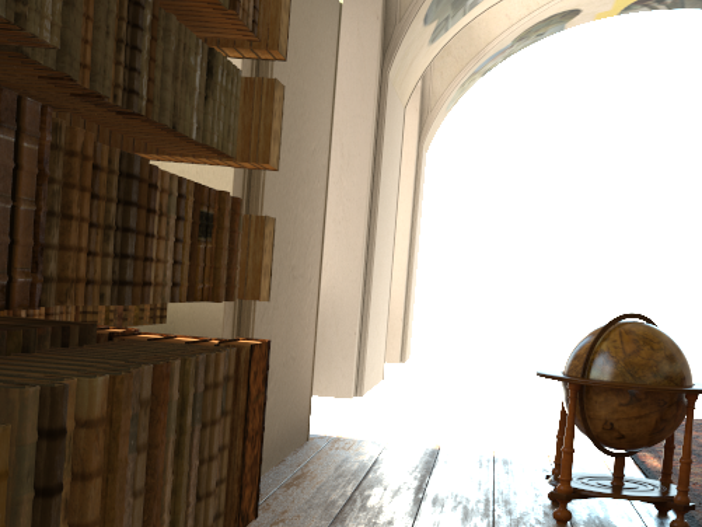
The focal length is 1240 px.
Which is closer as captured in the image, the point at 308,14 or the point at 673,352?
the point at 673,352

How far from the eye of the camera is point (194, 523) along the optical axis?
131 inches

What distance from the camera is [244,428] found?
12.4 ft

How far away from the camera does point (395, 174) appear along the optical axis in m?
18.7

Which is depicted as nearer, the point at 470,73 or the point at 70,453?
the point at 70,453

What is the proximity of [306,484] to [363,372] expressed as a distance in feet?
23.6

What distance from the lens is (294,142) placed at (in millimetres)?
9596

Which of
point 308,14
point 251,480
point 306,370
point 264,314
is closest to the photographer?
point 251,480

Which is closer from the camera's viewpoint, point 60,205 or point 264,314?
point 60,205

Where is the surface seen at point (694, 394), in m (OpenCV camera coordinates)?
(2.26, 0.86, 8.03)

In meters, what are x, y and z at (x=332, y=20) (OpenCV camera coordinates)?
(-0.15, -2.11, 11.09)

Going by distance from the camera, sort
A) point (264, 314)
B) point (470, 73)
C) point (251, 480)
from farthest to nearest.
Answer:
point (470, 73)
point (264, 314)
point (251, 480)

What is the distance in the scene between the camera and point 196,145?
11.2ft

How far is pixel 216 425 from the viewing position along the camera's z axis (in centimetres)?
344

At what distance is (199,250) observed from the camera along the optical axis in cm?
317

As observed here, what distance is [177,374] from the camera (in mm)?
3023

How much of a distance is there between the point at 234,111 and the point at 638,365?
508 cm

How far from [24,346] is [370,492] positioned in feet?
19.2

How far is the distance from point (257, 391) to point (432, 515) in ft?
14.6

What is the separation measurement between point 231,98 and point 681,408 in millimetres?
5435

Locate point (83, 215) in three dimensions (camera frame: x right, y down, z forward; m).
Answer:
(-0.48, -0.08, 2.30)

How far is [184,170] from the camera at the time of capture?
8.01m

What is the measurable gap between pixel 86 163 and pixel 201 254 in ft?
2.97
